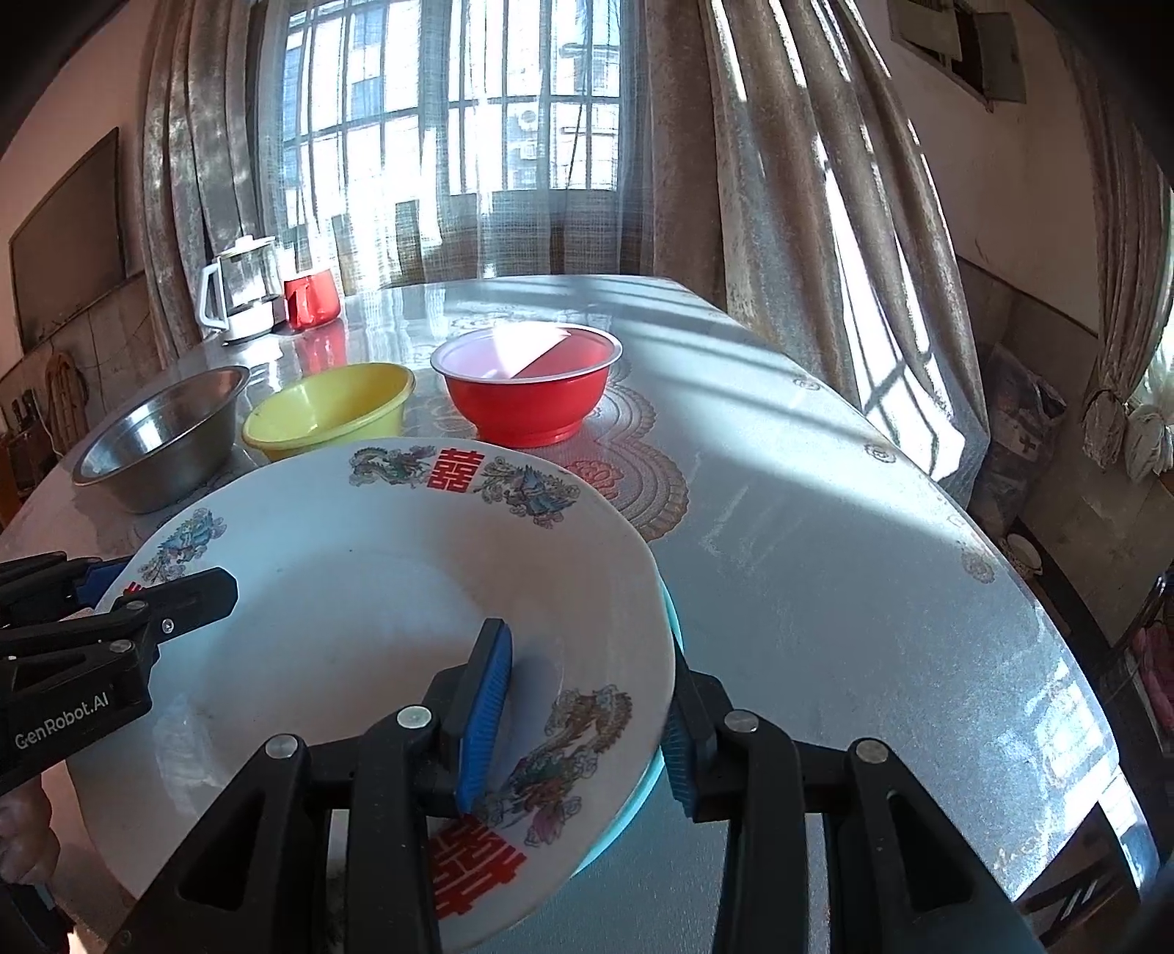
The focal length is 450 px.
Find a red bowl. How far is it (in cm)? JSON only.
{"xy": [527, 382], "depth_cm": 22.1}
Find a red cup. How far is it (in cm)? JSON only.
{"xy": [312, 296], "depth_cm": 52.3}
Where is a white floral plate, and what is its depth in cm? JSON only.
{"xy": [368, 561], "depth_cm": 16.1}
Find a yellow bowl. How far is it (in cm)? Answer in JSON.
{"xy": [352, 402], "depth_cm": 28.7}
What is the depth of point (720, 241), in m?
0.84
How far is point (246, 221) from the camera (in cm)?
73.4
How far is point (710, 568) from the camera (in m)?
0.19
